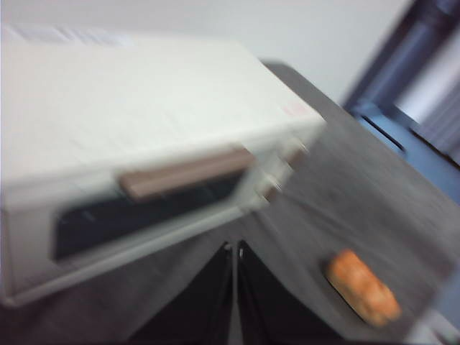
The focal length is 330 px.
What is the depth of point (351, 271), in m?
0.48
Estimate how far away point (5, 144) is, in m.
0.21
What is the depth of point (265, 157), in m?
0.41
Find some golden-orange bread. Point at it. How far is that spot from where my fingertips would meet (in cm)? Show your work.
Where the fingertips would meet: pixel (238, 251), depth ~ 12.3 cm
Golden-orange bread: pixel (361, 287), depth ~ 46.6 cm
Ahead = object depth - fingertip depth = 46.6 - 12.3 = 34.3 cm
Right of the fingertips ~ 17.7 cm
Down from the fingertips ~ 13.3 cm
Straight-line distance = sqrt(ahead**2 + right**2 + down**2) = sqrt(34.3**2 + 17.7**2 + 13.3**2) = 40.8 cm
